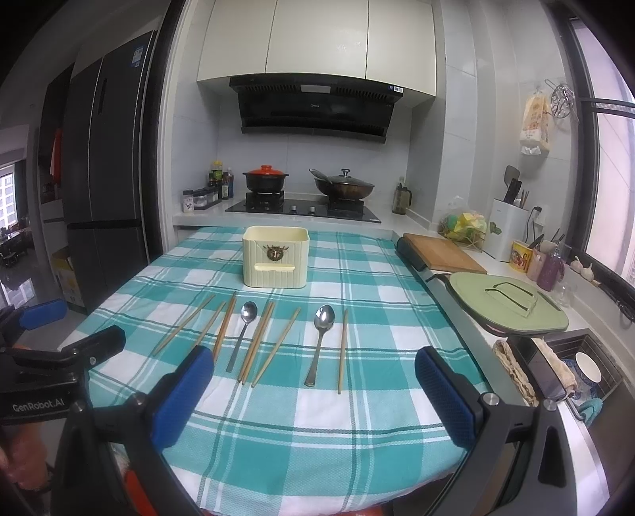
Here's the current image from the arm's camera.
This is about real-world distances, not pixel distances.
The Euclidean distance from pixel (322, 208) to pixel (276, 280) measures 0.777 m.
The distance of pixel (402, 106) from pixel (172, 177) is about 1.408 m.
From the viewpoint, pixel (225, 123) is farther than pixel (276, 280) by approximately 0.702 m.
